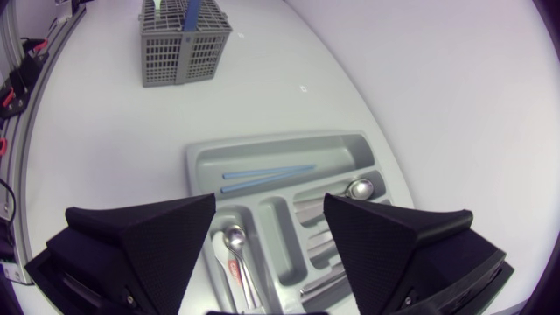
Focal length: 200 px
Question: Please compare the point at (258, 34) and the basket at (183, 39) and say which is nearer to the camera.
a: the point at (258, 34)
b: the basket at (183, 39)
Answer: b

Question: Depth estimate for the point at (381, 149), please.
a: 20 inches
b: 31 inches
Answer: a

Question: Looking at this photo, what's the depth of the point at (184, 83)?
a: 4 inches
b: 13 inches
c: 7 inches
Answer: b

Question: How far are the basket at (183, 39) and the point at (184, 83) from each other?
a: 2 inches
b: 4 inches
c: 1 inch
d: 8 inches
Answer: b

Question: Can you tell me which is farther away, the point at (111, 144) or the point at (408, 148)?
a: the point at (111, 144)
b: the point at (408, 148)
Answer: b

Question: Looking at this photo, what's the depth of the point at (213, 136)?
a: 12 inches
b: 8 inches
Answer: a

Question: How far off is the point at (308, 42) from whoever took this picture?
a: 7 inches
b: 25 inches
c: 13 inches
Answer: b

